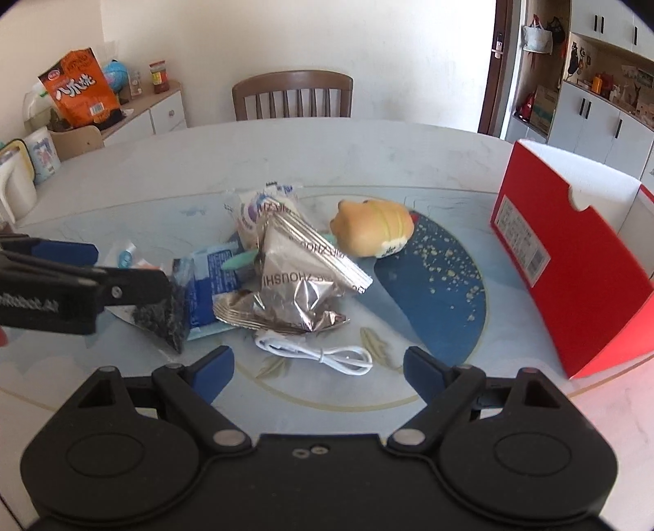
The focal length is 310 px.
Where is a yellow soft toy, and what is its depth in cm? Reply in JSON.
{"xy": [373, 227], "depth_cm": 23.7}
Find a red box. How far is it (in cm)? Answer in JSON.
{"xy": [573, 221], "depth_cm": 17.2}
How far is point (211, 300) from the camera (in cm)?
21.7
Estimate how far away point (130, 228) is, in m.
0.31
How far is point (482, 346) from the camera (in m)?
0.20
